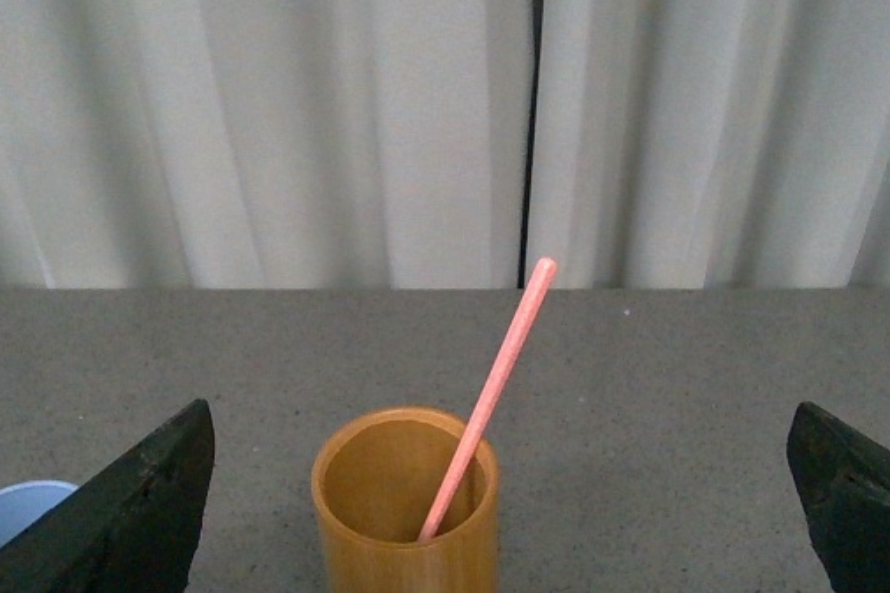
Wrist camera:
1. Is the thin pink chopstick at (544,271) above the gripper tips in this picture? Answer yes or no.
Yes.
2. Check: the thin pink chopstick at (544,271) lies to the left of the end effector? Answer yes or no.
No.
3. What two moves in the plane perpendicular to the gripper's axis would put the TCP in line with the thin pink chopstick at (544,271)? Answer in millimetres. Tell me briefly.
The gripper should go 38 mm right and 77 mm down.
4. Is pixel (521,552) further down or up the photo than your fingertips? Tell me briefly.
Pixel (521,552) is further down in the photo.
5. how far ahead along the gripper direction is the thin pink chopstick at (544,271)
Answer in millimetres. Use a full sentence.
To be level with the thin pink chopstick at (544,271), the gripper must still advance 172 mm.
